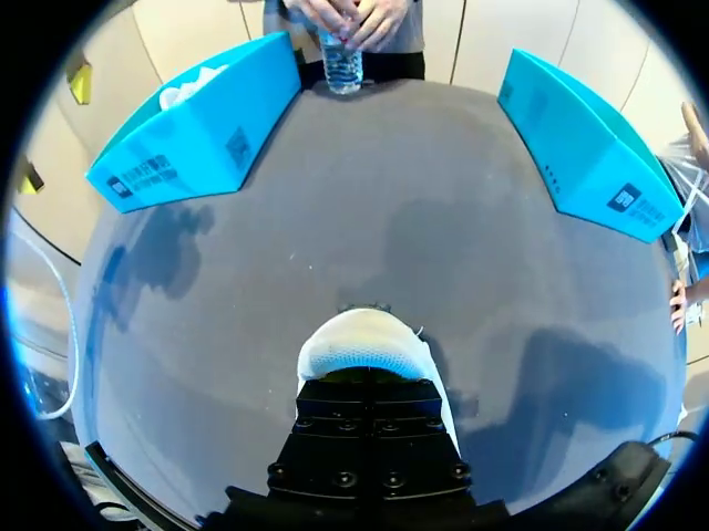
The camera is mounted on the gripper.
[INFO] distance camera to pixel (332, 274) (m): 0.20
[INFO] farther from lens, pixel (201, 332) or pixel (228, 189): pixel (228, 189)
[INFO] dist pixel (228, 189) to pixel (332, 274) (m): 0.18
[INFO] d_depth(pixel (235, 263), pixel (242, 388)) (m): 0.04
